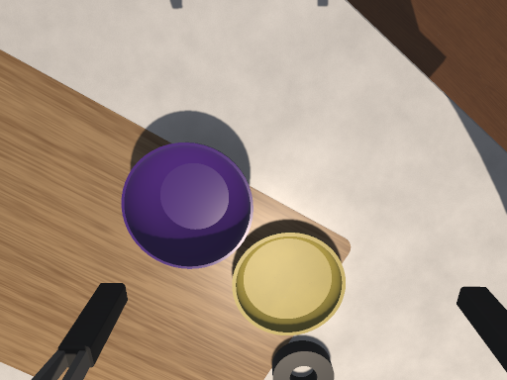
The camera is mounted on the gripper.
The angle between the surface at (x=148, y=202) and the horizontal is 50°.
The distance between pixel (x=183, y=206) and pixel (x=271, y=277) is 5 inches.
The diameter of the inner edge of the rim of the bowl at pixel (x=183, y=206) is 5 inches.
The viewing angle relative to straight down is 14°.
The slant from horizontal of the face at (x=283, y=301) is 0°.
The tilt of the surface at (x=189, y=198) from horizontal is 0°.
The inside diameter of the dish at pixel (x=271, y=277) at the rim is 5 inches.
